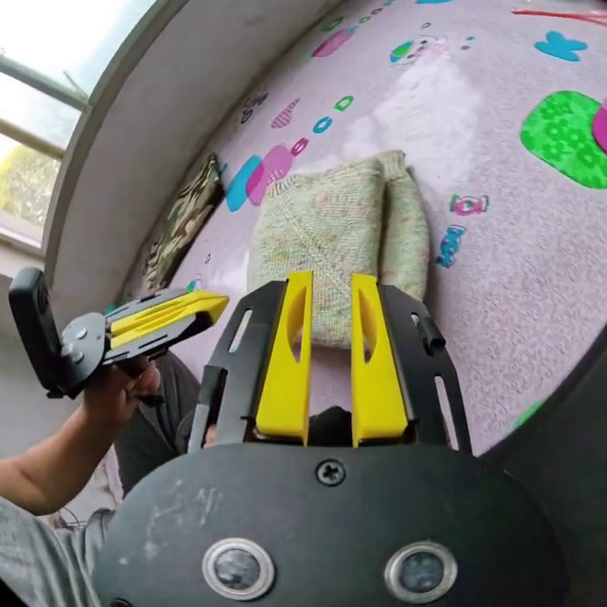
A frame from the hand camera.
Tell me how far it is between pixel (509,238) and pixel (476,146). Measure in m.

0.153

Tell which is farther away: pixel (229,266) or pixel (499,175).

pixel (229,266)

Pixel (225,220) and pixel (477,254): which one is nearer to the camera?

pixel (477,254)

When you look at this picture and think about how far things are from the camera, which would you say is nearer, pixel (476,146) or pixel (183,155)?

pixel (476,146)

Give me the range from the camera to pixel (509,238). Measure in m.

0.232

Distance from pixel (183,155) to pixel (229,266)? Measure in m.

0.857

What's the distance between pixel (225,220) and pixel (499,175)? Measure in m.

0.671

